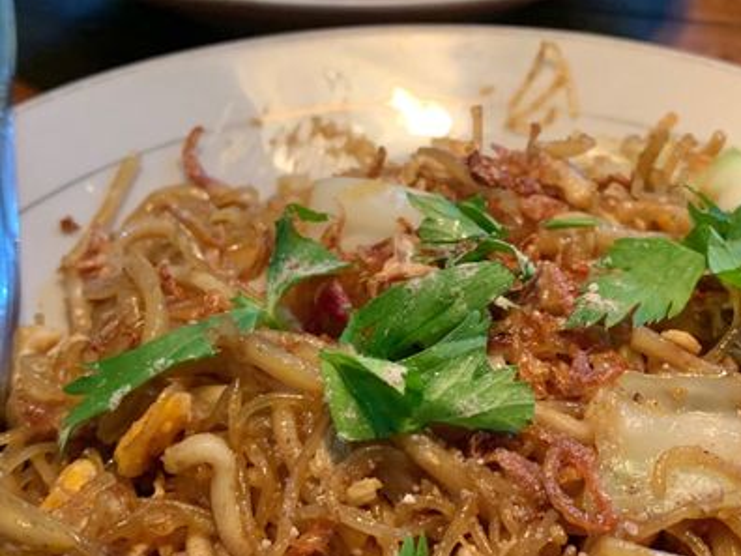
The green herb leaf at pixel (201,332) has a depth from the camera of 15 in.
